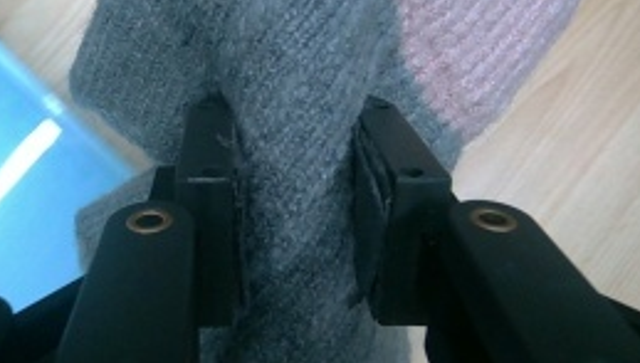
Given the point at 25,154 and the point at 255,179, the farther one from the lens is the point at 25,154.
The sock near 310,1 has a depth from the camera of 9.3 centimetres.
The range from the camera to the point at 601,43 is 29.9 centimetres.
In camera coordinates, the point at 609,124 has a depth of 29.4 centimetres.
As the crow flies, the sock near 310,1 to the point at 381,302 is 5.2 centimetres.
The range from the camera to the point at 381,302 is 8.8 centimetres.
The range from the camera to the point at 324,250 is 9.6 centimetres.
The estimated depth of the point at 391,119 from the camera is 9.8 centimetres.
